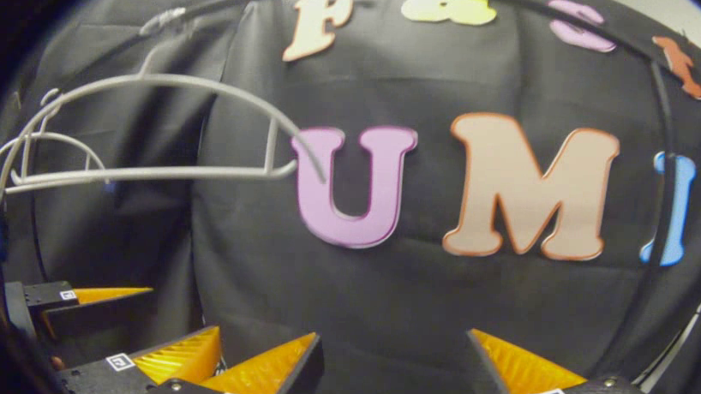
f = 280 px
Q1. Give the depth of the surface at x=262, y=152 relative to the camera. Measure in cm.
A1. 68.7 cm

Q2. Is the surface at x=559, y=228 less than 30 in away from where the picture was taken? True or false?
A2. true

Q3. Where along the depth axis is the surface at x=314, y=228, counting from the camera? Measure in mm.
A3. 620 mm

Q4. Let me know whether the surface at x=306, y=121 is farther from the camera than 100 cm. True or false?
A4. false

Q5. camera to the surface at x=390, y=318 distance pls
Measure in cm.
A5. 54.2 cm

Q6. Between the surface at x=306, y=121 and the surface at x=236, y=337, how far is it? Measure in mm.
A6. 747 mm

